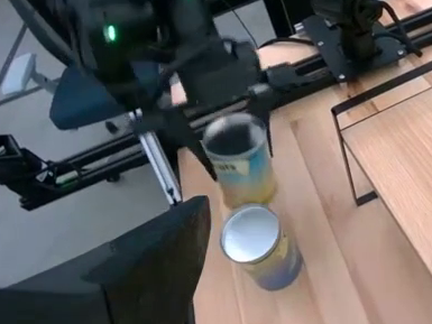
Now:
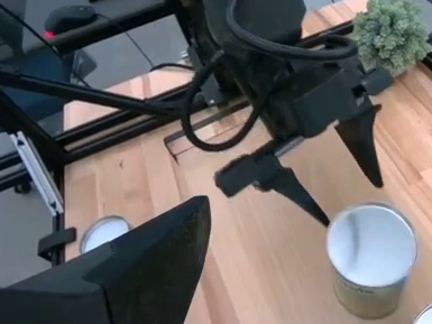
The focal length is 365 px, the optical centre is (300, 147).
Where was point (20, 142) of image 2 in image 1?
[138, 119]
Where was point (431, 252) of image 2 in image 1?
out of view
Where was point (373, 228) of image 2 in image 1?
out of view
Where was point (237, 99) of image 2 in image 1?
[372, 75]
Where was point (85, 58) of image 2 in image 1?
hidden
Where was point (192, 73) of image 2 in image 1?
[308, 46]
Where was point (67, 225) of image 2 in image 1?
hidden
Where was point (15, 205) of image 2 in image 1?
[107, 193]
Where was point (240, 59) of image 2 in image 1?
moved
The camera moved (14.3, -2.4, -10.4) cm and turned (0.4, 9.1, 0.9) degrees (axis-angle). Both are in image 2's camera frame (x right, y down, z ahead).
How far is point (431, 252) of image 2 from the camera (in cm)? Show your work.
In image 1: out of view, so can't triangulate
Estimated depth ~ 35.1 cm
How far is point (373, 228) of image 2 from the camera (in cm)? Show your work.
In image 1: out of view, so can't triangulate
Estimated depth ~ 27.2 cm
